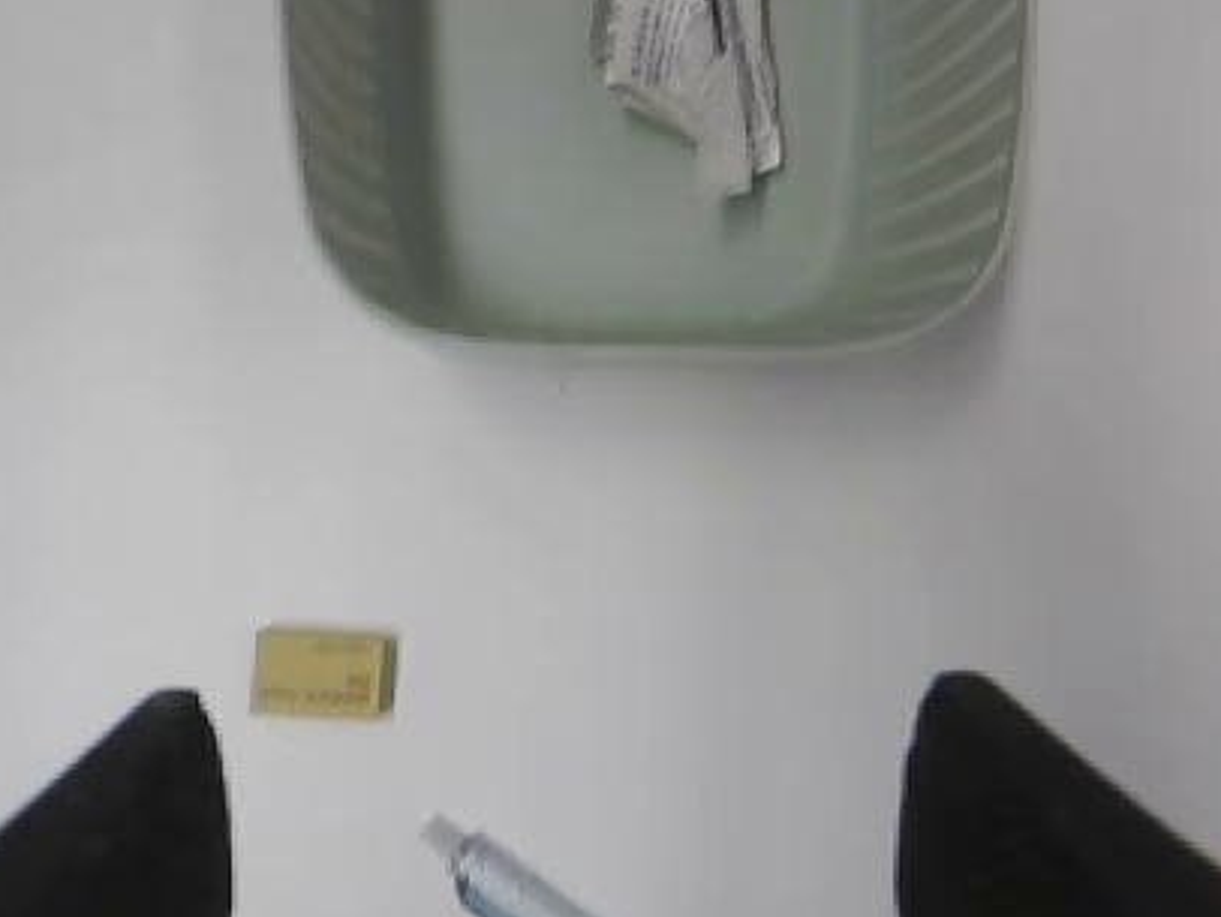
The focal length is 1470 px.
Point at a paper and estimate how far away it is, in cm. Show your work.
Position in the image: (681, 40)
Edge pixels: (601, 3), (763, 10)
Size in pixels = sqrt((763 - 601)**2 + (10 - 3)**2) = 162 px
True size ~ 4.1 cm
Distance = focal length * true size / size in pixels = 1470 * 4.1 / 162 = 37.2 cm
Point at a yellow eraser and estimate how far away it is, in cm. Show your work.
Position in the image: (314, 671)
Edge pixels: (257, 669), (393, 677)
Size in pixels = sqrt((393 - 257)**2 + (677 - 669)**2) = 136 px
True size ~ 3.3 cm
Distance = focal length * true size / size in pixels = 1470 * 3.3 / 136 = 35.7 cm
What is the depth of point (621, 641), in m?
0.381
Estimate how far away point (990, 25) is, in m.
0.323
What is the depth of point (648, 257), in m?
0.383
